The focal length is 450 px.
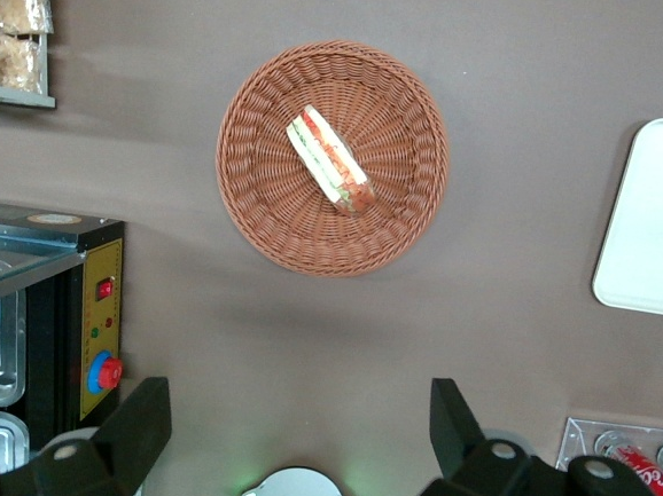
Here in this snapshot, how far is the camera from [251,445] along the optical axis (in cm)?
70.7

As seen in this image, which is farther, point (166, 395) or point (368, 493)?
point (368, 493)

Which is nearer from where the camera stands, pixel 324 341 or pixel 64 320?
pixel 64 320

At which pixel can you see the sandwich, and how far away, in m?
(327, 158), 0.519 m

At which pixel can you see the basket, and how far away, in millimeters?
[259, 209], 611 millimeters

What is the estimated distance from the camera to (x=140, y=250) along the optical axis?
647 millimetres

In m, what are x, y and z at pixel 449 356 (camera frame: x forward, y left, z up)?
(0.666, -0.176, -0.163)

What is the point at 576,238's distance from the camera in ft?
2.04

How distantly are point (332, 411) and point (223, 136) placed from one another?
1.435ft

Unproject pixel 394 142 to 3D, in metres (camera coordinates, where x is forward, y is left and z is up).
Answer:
(0.593, -0.084, 0.141)

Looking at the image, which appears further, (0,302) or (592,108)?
(592,108)

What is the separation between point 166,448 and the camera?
2.339 feet

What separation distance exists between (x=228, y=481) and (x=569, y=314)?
592mm

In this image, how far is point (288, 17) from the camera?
577mm

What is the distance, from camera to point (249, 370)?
68.1 cm

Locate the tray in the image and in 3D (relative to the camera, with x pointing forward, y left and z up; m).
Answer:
(656, 226), at (0.613, -0.456, 0.030)

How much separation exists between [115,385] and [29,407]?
0.10 m

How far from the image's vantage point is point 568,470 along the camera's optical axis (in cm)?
9.9

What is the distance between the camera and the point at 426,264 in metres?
0.64

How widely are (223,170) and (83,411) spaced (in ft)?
1.21
